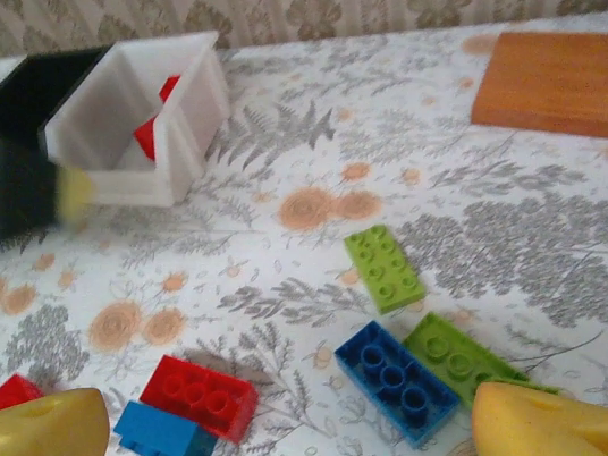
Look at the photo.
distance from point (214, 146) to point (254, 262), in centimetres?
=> Between point (214, 146) and point (254, 262), the distance is 15.8 centimetres.
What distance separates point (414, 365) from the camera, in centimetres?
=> By my estimate, point (414, 365) is 24.4 centimetres from the camera.
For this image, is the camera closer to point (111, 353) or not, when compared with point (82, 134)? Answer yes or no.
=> Yes
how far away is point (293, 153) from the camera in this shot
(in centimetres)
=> In camera coordinates, point (293, 153) has a depth of 41.1 centimetres.
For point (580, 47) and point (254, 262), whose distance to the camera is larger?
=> Between point (580, 47) and point (254, 262), the one lying at greater depth is point (580, 47).
